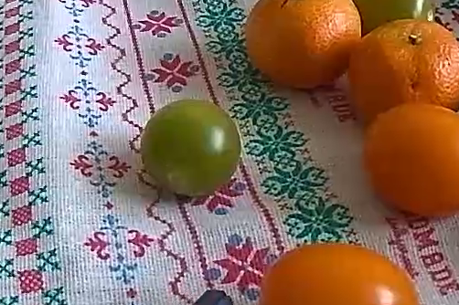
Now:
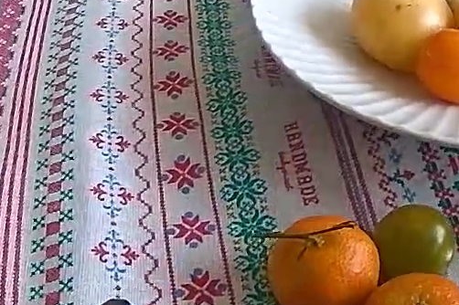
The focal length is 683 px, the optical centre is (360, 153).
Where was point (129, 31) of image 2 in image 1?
out of view
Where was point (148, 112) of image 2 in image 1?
out of view
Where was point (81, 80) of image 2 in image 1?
out of view
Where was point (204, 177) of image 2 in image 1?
out of view
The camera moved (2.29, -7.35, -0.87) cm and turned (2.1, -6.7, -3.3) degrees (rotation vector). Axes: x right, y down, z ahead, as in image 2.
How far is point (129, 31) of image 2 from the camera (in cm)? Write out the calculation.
Same point in image 1: out of view, so can't triangulate
Depth by eye: about 34.4 cm
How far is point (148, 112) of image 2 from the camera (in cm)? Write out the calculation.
Same point in image 1: out of view, so can't triangulate
Depth by eye: about 30.2 cm
